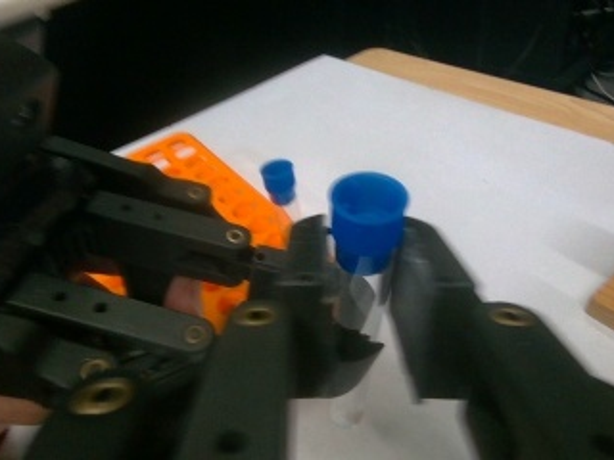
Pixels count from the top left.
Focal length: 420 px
Question: What is the distance between pixel 513,144 and pixel 411,317, measured point to point (cm)?
Answer: ~34.9 centimetres

Question: Can you tell how far pixel 0,313 is from the camera (cm)?
Answer: ~9.8 centimetres

Question: Estimate the camera's range to pixel 513,144. Give it in cm.
Answer: ~37.0 centimetres

Question: How far away does pixel 472,353 sit from the point where this was shot (cm)?
Answer: ~6.5 centimetres

Question: Assess if pixel 411,317 is at a larger distance from the camera than pixel 426,135. (yes/no)
Answer: no

Question: Please verify whether the lens is less than 60 centimetres from pixel 526,150. (yes/no)
Answer: yes

